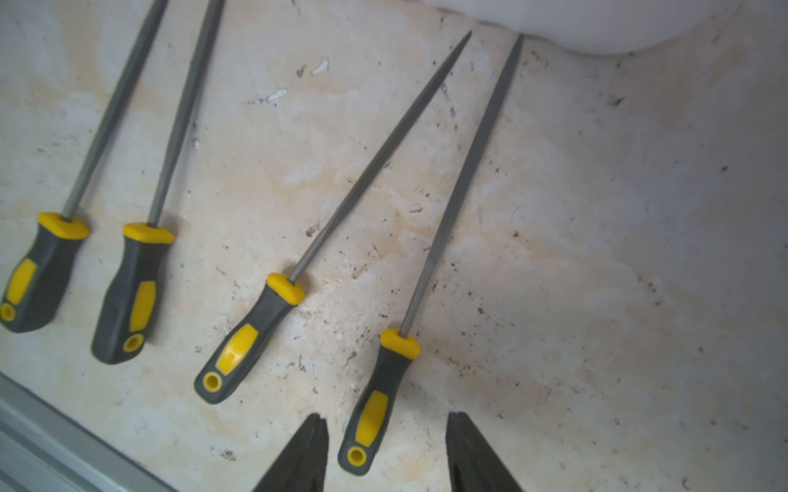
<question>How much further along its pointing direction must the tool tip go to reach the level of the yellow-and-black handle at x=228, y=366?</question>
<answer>Counting only the direction the gripper points, the yellow-and-black handle at x=228, y=366 is ahead of the jaw tips by 20 millimetres.</answer>
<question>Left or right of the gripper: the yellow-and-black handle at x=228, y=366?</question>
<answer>For alignment with the yellow-and-black handle at x=228, y=366, the direction of travel is left.</answer>
